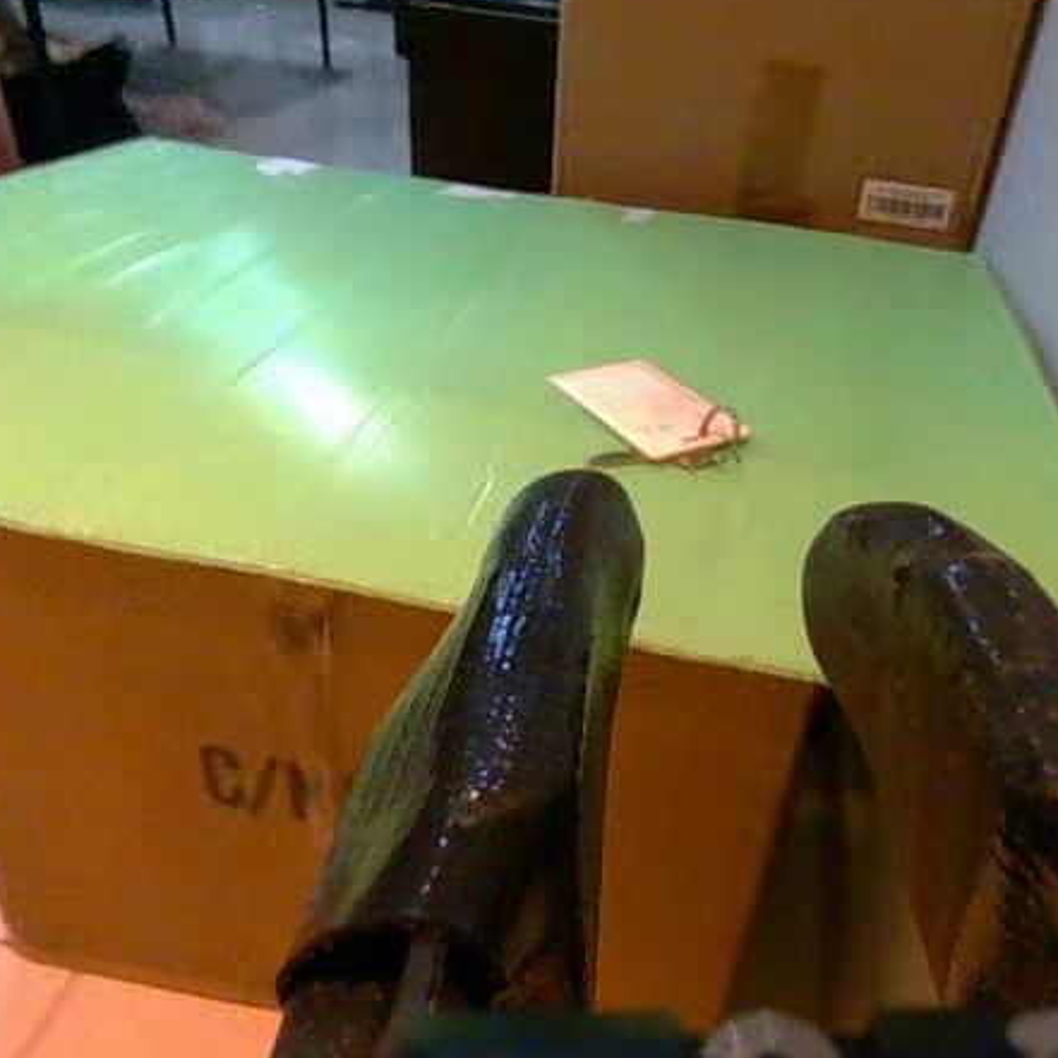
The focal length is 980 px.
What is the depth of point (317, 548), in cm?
31.6
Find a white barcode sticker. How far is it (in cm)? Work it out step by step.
Location: (910, 207)
Edge pixels: (859, 198), (956, 212)
Apparent size = √((956 − 859)² + (212 − 198)²) = 98 px
True size ≈ 7.3 cm
Distance = focal length × true size / apparent size = 980 × 7.3 / 98 = 73.0 cm
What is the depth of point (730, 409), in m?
0.427
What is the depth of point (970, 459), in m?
0.422
